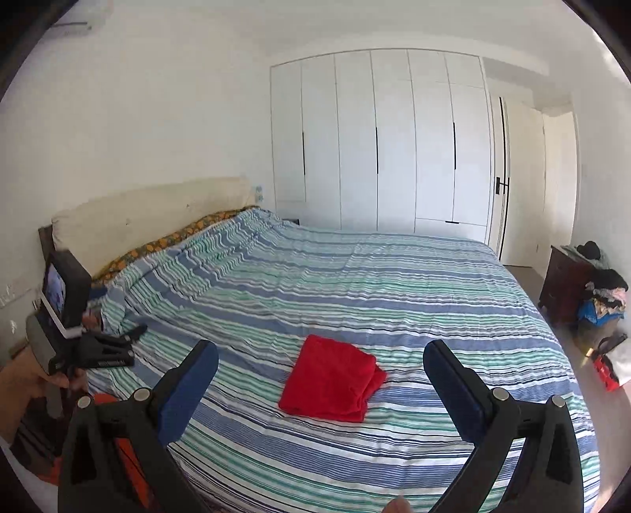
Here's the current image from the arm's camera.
measured depth of the surface at (x=158, y=104): 104 centimeters
farther target (the surface at (x=468, y=397), the surface at (x=409, y=390)): The surface at (x=409, y=390)
estimated depth of the surface at (x=218, y=215): 146 centimeters
the surface at (x=267, y=108) distance from lens: 225 centimeters
the surface at (x=345, y=440) depth value: 37 centimeters
the surface at (x=233, y=117) observed depth: 179 centimeters
